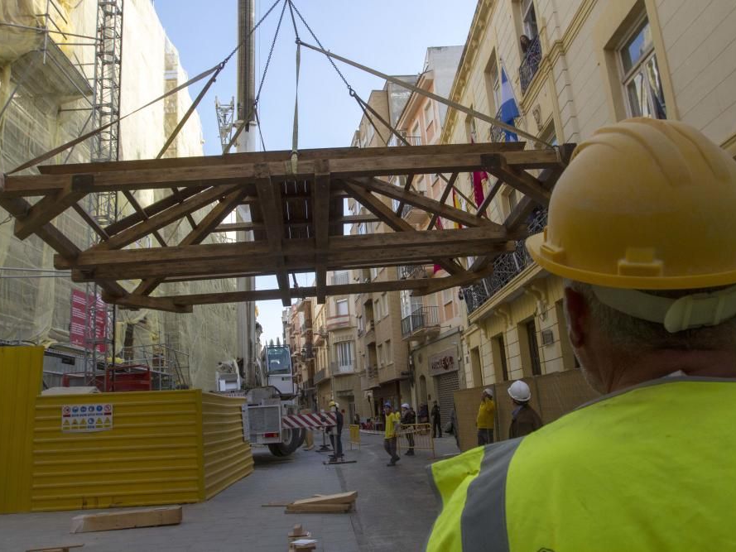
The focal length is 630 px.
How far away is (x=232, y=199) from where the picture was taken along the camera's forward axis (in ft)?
20.5

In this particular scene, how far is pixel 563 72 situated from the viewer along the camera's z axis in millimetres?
11751

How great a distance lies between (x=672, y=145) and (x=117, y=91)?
2499 cm

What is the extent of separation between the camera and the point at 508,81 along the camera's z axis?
1428cm

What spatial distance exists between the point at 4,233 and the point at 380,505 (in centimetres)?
1110

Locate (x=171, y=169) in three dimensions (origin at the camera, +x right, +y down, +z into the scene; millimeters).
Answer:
(-1666, -907, 5385)

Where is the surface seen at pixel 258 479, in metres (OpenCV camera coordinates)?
(-2.43, 4.54, 14.09)

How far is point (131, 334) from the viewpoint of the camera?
24.0m

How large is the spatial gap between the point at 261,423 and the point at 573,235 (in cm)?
1747

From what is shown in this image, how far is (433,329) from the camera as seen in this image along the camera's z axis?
2974cm

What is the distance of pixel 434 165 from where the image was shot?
216 inches

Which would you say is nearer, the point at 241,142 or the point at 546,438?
the point at 546,438

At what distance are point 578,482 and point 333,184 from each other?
526 cm

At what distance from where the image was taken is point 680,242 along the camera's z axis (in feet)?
3.25

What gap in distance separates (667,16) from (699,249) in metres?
8.38

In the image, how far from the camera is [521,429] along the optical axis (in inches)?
272

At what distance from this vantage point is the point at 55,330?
56.4ft

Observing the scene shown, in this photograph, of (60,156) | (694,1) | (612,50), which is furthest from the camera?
(60,156)

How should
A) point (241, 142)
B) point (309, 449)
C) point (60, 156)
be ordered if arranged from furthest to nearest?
point (309, 449), point (60, 156), point (241, 142)

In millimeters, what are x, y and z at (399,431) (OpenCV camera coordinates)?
(985, 4862, 19690)

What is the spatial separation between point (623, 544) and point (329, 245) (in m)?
5.95

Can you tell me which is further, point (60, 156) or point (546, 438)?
point (60, 156)

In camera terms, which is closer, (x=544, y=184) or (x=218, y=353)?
(x=544, y=184)
